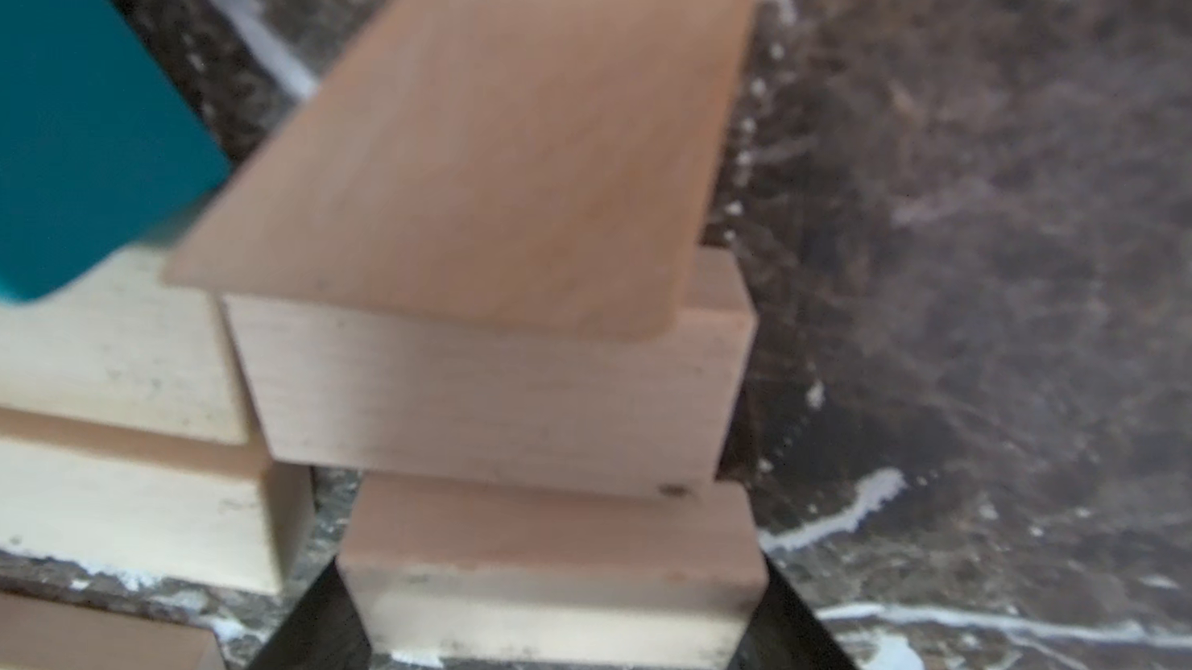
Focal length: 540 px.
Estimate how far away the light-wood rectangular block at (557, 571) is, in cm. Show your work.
True size ~ 6.1 cm
Opposite edges: (336, 565), (767, 578)
Apparent size = sqrt((767 - 336)**2 + (578 - 565)**2) = 431 px
Distance from the camera = focal length * true size / apparent size = 540 * 6.1 / 431 = 7.6 cm
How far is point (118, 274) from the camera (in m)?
0.06
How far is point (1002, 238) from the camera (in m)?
0.07
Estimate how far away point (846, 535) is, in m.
0.10
